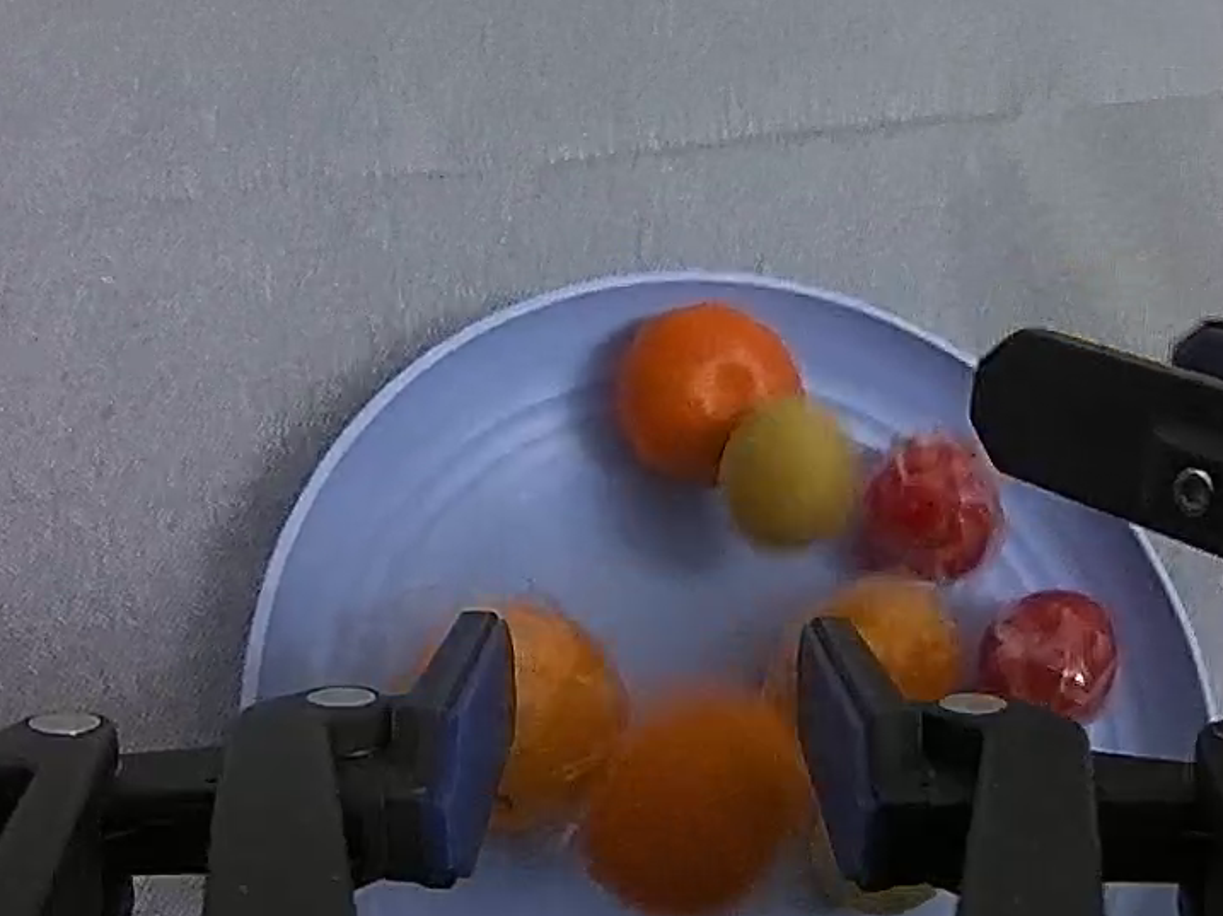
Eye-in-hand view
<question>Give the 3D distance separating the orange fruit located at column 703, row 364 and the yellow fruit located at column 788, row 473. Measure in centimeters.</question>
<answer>About 2.8 cm.</answer>
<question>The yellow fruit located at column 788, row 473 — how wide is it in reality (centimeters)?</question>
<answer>About 2.8 cm.</answer>
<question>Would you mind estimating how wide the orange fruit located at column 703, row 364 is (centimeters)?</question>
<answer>About 3.7 cm.</answer>
